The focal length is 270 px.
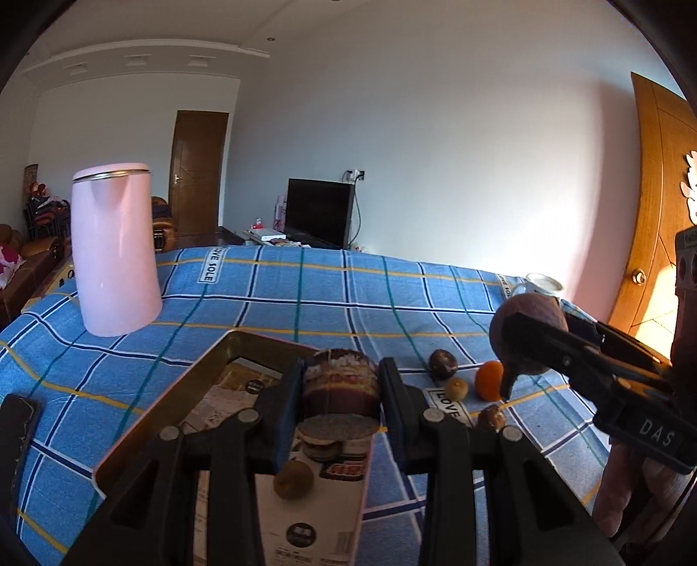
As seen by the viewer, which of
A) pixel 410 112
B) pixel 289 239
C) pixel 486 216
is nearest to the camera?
pixel 486 216

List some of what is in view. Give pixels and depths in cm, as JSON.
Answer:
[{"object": "dark brown banded fruit", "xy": [339, 385], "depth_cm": 9.7}, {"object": "small kiwi-like fruit", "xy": [456, 389], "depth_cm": 24.8}, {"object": "pink kettle", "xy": [114, 253], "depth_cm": 23.1}, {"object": "dark round fruit", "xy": [442, 364], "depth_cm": 28.4}, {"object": "small brown fruit", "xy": [294, 479], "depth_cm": 13.7}, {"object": "open pink tin box", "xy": [205, 375], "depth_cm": 20.9}]

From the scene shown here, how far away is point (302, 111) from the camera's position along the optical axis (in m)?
2.092

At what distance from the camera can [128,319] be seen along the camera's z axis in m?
0.265

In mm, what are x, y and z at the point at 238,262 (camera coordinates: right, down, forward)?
(-177, -61, 433)

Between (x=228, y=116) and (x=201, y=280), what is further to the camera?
(x=228, y=116)

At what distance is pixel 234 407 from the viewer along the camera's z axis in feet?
0.685

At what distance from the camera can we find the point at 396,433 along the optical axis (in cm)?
8.0

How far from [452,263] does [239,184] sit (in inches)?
127.54

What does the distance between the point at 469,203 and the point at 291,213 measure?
4.680 feet

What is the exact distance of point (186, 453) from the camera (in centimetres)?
6.2

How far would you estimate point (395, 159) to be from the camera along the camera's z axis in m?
1.496

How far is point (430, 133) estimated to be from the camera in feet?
4.154

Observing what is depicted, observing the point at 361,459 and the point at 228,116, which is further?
the point at 228,116

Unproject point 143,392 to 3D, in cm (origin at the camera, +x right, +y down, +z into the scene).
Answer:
(-18.9, 9.0, 19.1)

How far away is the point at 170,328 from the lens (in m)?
0.295

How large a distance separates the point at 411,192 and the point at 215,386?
5.018ft

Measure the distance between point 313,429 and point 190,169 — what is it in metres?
4.536
